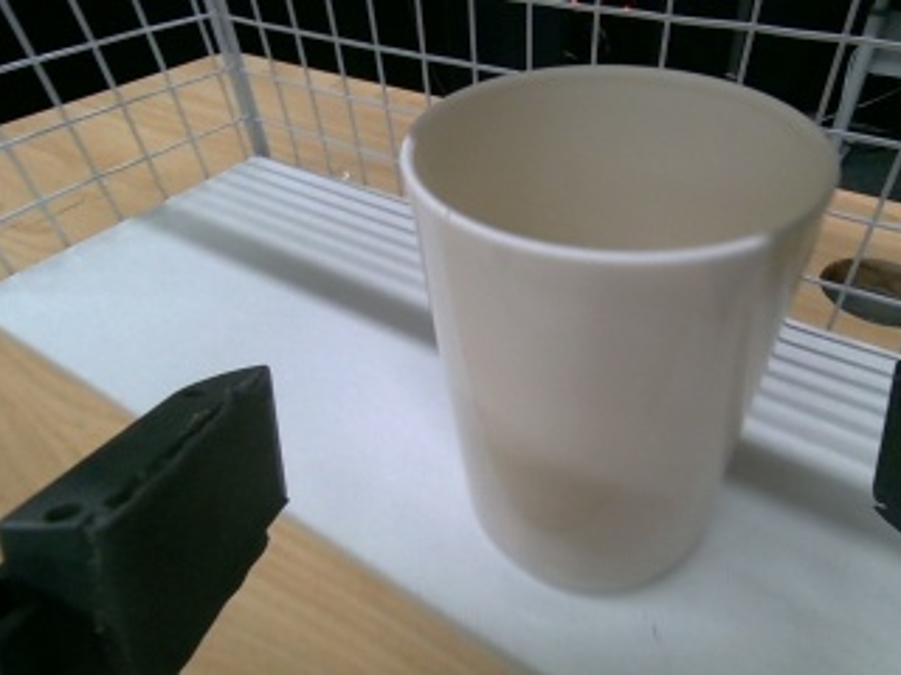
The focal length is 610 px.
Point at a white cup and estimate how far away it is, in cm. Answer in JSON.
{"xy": [620, 322], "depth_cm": 8.4}
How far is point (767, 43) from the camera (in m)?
1.786
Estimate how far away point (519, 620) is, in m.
0.146
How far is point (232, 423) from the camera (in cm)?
7.0
